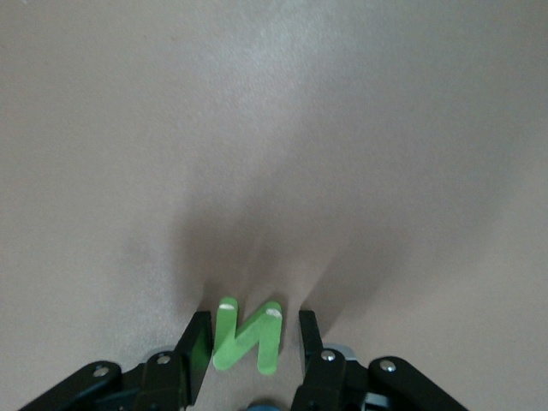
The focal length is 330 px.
Query: Looking at this photo, what's the depth of pixel (323, 255)?
(A) 39.3 cm
(B) 15.4 cm
(C) 24.6 cm
Result: (B) 15.4 cm
Query: Quick one: depth of pixel (52, 71)?
(A) 10.0 cm
(B) 14.3 cm
Result: (B) 14.3 cm
Query: distance camera pixel (159, 348)
(A) 10.7 cm
(B) 15.8 cm
(C) 7.3 cm
Result: (B) 15.8 cm
Query: From this vantage point, how far off is pixel (418, 249)?
(A) 8.1 cm
(B) 4.2 cm
(C) 15.4 cm
(D) 29.4 cm
Result: (C) 15.4 cm
Query: Estimate the distance from the camera to pixel (439, 77).
(A) 32.2 cm
(B) 14.4 cm
(C) 21.5 cm
(D) 9.6 cm
Result: (B) 14.4 cm
